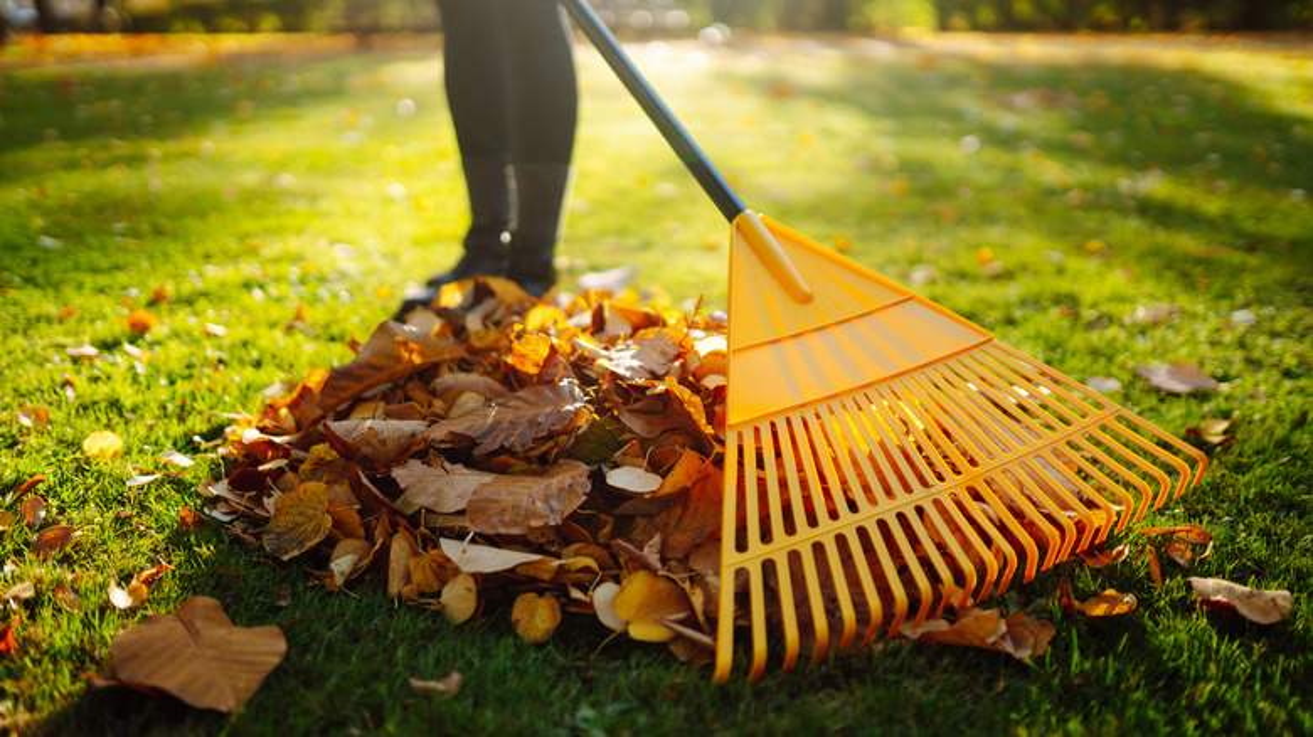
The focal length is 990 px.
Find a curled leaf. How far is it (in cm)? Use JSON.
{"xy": [1243, 599], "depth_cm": 97.6}
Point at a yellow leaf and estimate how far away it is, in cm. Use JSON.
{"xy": [298, 520], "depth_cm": 102.2}
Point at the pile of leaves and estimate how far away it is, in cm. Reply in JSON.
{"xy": [505, 465], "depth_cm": 106.9}
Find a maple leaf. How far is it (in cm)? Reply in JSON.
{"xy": [197, 655], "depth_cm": 85.1}
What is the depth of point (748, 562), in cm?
88.0
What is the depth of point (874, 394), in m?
1.040
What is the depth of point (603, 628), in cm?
95.1
